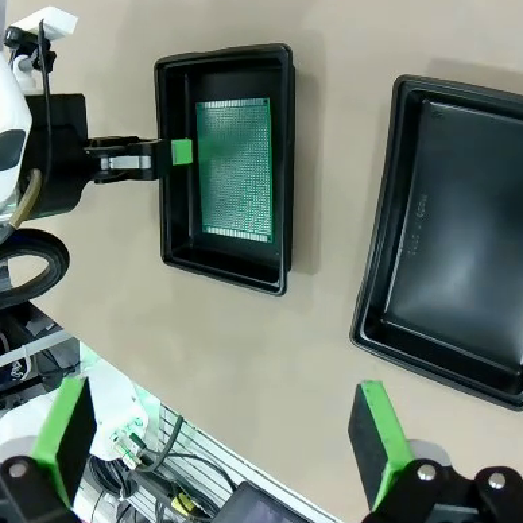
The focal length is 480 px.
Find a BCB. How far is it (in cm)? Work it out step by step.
Location: (233, 169)
Opposite edges: (233, 100), (238, 238)
Apparent size = sqrt((238 - 233)^2 + (238 - 100)^2) = 138 px
True size ≈ 11.9 cm
Depth = focal length * true size / apparent size = 480 * 11.9 / 138 = 41.4 cm
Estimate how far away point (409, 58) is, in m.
0.288
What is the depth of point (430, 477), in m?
0.087
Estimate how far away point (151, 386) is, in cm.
57.6
